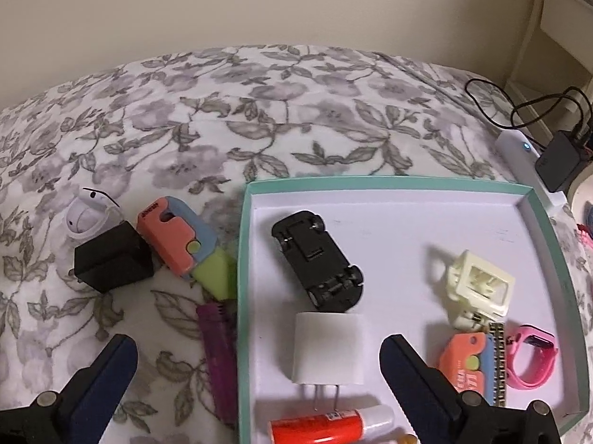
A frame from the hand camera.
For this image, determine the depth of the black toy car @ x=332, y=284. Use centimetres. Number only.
17.0

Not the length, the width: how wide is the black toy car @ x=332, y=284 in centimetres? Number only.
3.2

